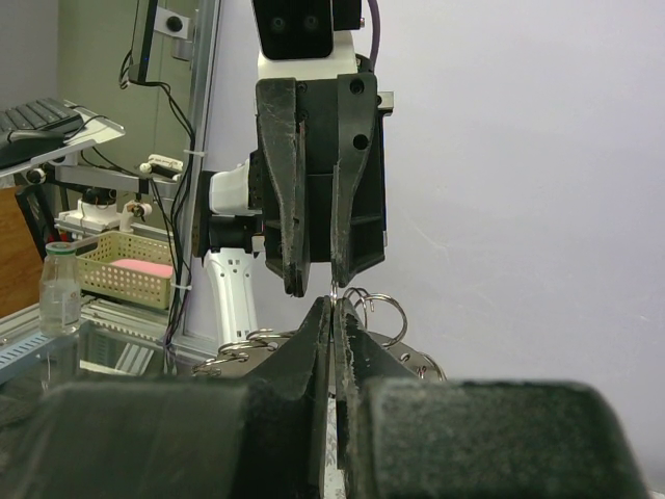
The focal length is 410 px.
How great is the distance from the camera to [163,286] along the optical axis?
0.888 metres

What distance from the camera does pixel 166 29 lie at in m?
0.647

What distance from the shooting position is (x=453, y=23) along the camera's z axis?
630 mm

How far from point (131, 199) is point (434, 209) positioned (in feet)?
3.365

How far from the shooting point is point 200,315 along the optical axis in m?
0.827

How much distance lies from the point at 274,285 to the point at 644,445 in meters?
0.749

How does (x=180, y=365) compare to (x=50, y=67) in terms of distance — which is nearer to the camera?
(x=180, y=365)

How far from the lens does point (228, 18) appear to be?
68.0 cm

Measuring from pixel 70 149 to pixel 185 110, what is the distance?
246 millimetres

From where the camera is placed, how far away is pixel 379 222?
0.223 m

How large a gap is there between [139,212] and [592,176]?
120.5cm

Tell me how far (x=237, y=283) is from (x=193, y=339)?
13.78 inches

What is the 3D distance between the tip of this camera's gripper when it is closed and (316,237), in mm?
86

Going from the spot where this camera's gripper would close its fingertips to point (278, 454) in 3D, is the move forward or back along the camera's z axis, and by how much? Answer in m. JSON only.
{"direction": "back", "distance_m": 0.108}

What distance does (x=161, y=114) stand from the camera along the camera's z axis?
2299mm

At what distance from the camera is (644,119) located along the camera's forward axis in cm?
61.5

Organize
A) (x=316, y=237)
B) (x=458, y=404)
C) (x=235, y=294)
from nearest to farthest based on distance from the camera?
(x=458, y=404)
(x=316, y=237)
(x=235, y=294)

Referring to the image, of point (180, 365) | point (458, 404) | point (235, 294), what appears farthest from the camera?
point (180, 365)

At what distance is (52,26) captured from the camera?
7.433ft

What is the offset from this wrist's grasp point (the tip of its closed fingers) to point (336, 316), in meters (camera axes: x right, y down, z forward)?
(0.001, 0.000, -0.027)

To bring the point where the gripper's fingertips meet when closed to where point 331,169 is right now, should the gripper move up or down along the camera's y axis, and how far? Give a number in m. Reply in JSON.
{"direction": "up", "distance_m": 0.065}

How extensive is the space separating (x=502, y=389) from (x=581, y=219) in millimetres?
747

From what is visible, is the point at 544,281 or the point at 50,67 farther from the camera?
the point at 50,67

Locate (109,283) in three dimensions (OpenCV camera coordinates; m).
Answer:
(-0.516, 0.066, 0.920)

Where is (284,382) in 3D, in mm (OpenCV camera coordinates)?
(-9, 23, 74)

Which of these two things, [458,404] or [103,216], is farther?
[103,216]

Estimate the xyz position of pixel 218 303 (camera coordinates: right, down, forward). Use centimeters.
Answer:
(-15.4, 6.4, 53.3)
